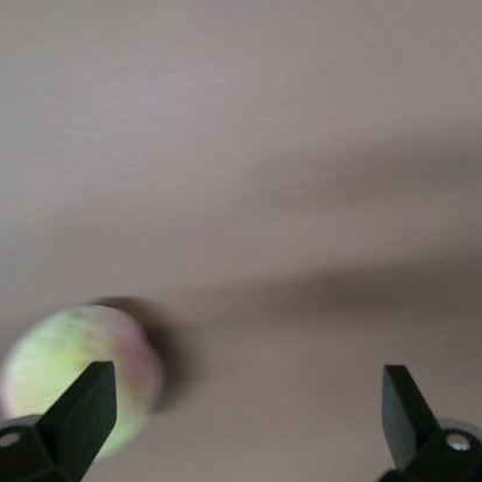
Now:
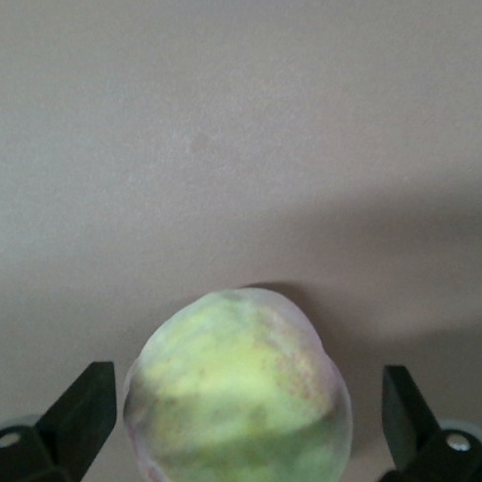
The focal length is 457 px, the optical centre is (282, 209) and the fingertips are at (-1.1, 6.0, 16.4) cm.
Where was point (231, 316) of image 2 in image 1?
[69, 331]
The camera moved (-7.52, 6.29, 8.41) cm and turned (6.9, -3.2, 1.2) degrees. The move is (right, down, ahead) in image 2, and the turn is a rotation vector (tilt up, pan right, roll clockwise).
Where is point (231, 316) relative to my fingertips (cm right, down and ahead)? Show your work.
Same point in image 1: (69, 331)
Lens distortion: small
Corrected for the turn = (69, 331) rotated by (-6.9, 3.2, -1.2) degrees = (95, 393)
Disparity in x = 95 - 231 = -136 px
Pixels from centre = 95 - 282 = -187 px
Depth = (focal length * move right - pixels from centre * move ahead) / disparity = (457 * (-7.52) - (-187) * 8.41) / (-136) = (-3436.64 - (-1572.67)) / (-136) = -1863.97 / (-136) = 13.7 cm
Right of the camera = (x - centre x) * depth / focal length = (231 - 282) * 13.7 / 457 = -1.5 cm
Down from the camera = (y - centre y) * depth / focal length = (316 - 209) * 13.7 / 457 = 3.2 cm
From the fingertips = (right, down, depth) - fingertips = (-1.5, 3.2, 13.7) - (-1.1, 6.0, 16.4) = (-0.4, -2.8, -2.7) cm
Between the fingers? no
